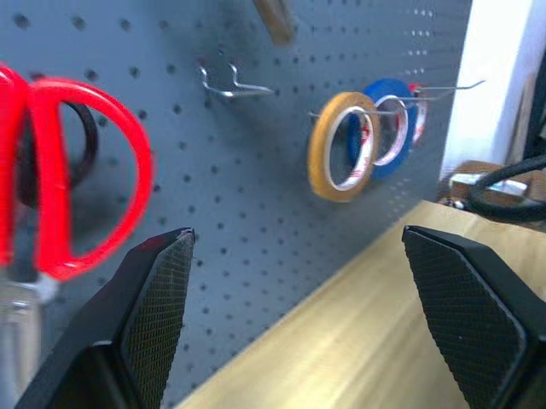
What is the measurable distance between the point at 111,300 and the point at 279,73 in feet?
0.781

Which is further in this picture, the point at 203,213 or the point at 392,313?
the point at 392,313

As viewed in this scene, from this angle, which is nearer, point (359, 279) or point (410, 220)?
point (359, 279)

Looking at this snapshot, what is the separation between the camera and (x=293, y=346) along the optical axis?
33.6cm

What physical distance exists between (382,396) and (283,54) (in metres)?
0.300

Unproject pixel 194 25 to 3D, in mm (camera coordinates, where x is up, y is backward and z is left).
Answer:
(112, -205, 48)

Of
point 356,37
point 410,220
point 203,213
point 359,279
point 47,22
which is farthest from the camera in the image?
point 410,220

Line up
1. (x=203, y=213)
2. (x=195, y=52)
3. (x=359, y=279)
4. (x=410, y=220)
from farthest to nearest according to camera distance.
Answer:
(x=410, y=220)
(x=359, y=279)
(x=203, y=213)
(x=195, y=52)

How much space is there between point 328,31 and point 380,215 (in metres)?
0.273

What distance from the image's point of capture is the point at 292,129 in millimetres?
294

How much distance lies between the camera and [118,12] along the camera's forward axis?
0.570 feet

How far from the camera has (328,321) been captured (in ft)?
1.187

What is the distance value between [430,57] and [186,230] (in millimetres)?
474

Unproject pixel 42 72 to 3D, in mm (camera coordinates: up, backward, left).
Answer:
(64, -157, 110)

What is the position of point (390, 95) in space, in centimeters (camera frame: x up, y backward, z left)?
(12.1, -36.4, -12.7)

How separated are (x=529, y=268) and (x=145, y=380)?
0.531 m

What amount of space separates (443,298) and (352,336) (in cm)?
28.7

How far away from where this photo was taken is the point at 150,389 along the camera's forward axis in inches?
2.66

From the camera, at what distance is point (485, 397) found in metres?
0.067

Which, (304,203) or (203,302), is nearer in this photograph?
(203,302)

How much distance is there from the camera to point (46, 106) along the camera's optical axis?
11.4 centimetres

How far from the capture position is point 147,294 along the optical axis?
67mm

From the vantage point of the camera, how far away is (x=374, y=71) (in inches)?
14.23
